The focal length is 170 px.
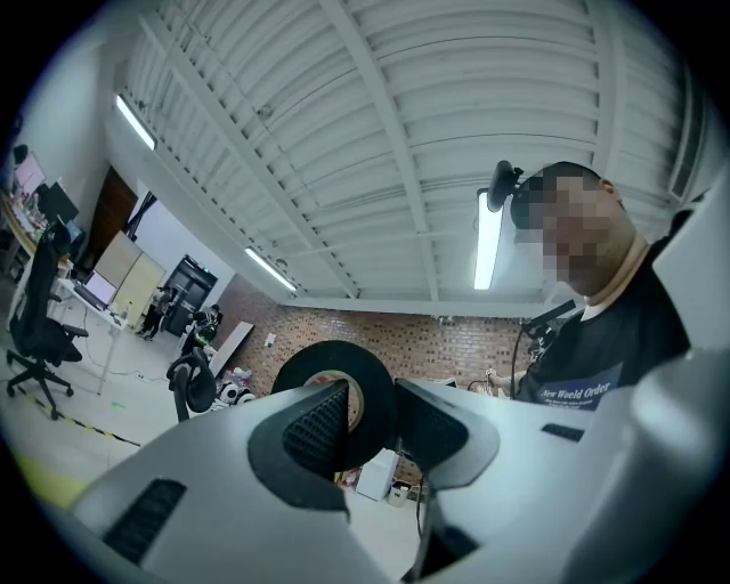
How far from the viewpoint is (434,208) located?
1.610m

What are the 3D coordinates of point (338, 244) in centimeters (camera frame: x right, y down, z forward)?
(-43.3, -72.5, 244.2)

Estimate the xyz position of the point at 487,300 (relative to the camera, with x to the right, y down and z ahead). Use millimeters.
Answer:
(1813, 95, 2316)

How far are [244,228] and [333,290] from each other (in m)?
2.128

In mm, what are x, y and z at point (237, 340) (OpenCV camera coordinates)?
(-3484, 1240, 3914)

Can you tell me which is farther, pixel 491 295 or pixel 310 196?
pixel 491 295

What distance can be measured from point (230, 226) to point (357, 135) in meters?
2.742

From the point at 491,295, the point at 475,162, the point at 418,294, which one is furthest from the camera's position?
the point at 418,294

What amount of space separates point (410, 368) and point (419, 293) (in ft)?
4.194

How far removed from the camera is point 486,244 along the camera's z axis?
50.62 inches

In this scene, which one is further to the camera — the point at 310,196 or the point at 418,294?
the point at 418,294

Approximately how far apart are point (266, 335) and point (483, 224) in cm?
457.7

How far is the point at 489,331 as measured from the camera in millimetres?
2051

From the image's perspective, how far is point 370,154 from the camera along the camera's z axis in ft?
4.288

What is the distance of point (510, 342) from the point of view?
1849 mm

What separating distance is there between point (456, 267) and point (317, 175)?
206.9 centimetres

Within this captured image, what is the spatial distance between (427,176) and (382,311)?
2.124m

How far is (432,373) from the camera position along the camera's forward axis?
81.86 inches

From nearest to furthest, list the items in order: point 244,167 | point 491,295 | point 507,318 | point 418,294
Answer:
1. point 244,167
2. point 507,318
3. point 491,295
4. point 418,294

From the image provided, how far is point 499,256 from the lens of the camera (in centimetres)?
182.0

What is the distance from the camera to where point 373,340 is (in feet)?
8.882

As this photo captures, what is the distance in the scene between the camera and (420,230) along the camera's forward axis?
5.462ft

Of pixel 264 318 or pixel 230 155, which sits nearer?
pixel 230 155
